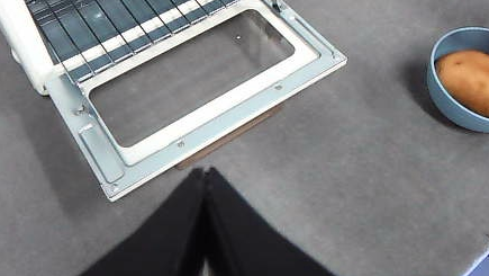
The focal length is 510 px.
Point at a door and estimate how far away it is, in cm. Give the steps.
Position in the image: (308, 63)
Edges: (77, 142), (299, 17)
Size in pixels = √((299 − 77)² + (142 − 17)²) = 255 px
Real size ≈ 28.7 cm
Depth = focal length × real size / size in pixels = 510 × 28.7 / 255 = 57.4 cm
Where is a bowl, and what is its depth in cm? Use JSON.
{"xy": [483, 127], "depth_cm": 51.7}
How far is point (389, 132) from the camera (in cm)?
55.4
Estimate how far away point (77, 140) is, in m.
0.505
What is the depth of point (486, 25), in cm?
63.4
